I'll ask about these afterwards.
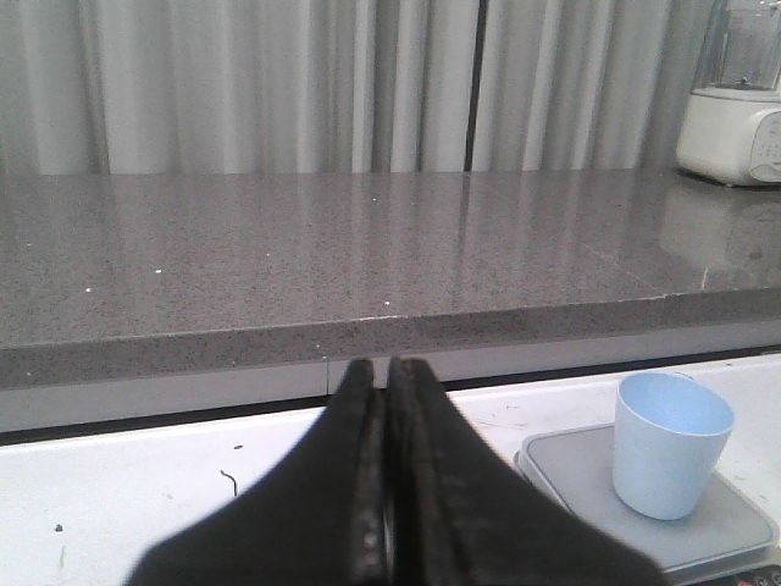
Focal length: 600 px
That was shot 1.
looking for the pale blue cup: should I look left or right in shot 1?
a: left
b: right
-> b
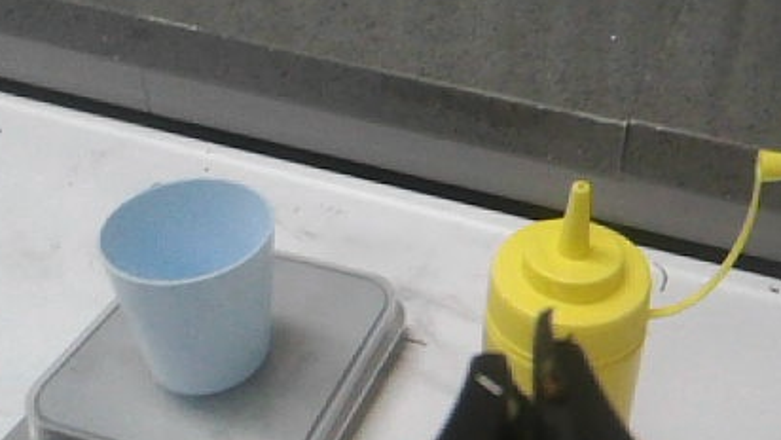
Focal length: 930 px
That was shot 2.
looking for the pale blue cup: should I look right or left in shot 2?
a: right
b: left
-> b
